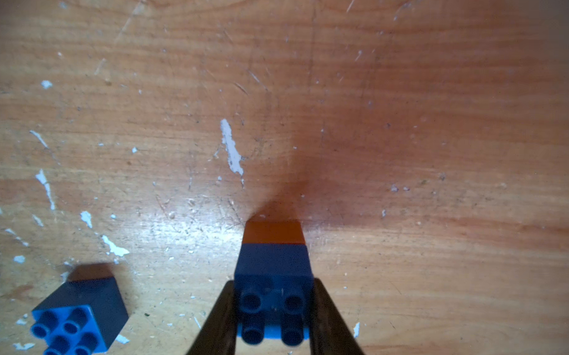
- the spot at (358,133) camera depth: 11.0 centimetres
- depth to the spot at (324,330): 6.9 centimetres
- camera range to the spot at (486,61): 10.5 centimetres
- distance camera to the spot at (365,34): 9.7 centimetres
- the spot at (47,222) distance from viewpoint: 11.2 centimetres
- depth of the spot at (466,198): 12.5 centimetres
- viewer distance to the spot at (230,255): 12.5 centimetres
